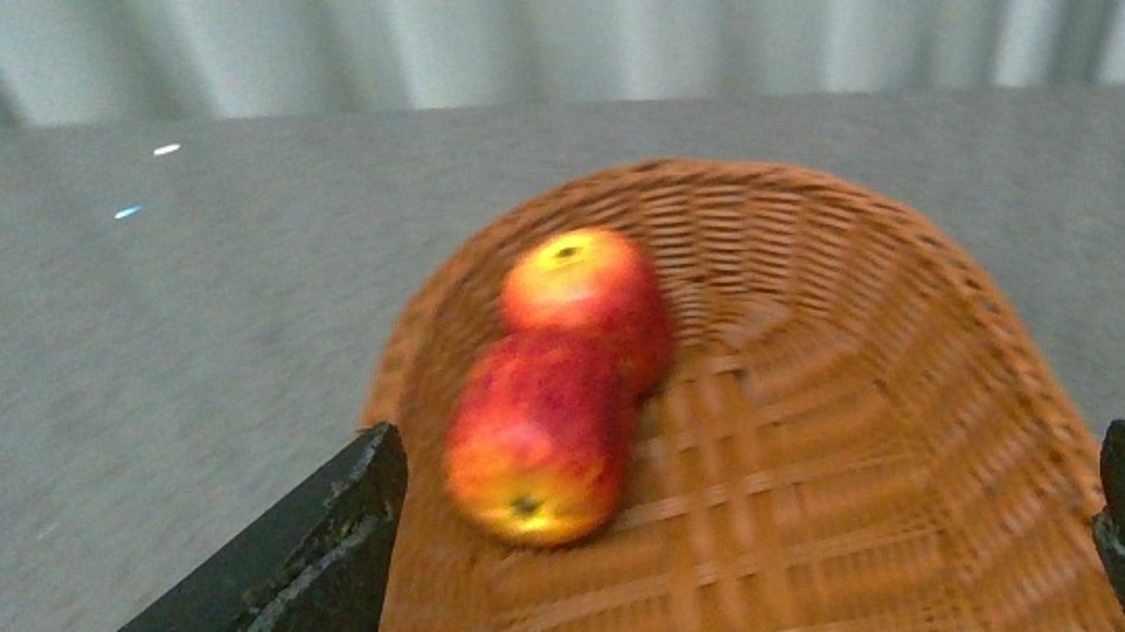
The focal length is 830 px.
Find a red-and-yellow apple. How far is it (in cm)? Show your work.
Pixel: (537, 441)
Endpoints: (519, 541), (561, 331)
Size in the image = √((561 - 519)² + (541 - 331)²) = 214 px
Actual size ≈ 6.6 cm
Distance from the camera = focal length × actual size / size in the image = 830 × 6.6 / 214 = 25.6 cm
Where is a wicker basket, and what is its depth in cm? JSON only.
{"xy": [847, 551], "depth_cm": 26.4}
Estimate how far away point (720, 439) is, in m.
0.30
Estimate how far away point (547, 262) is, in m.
0.29
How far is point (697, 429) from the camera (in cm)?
30.8
